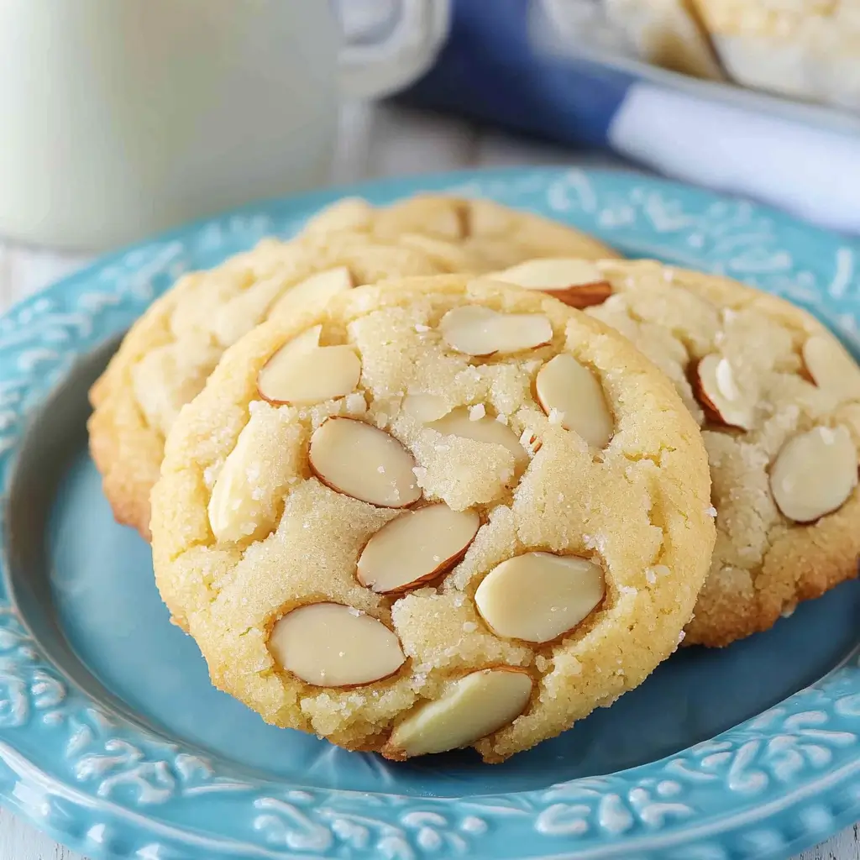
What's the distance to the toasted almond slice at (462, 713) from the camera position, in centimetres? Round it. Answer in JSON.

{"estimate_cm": 21}

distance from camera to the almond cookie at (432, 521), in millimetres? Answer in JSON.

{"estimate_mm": 222}

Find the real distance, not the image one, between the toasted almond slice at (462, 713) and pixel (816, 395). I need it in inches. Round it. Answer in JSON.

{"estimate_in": 3}

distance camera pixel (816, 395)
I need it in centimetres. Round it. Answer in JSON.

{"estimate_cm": 25}

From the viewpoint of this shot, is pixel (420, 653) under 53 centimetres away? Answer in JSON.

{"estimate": true}

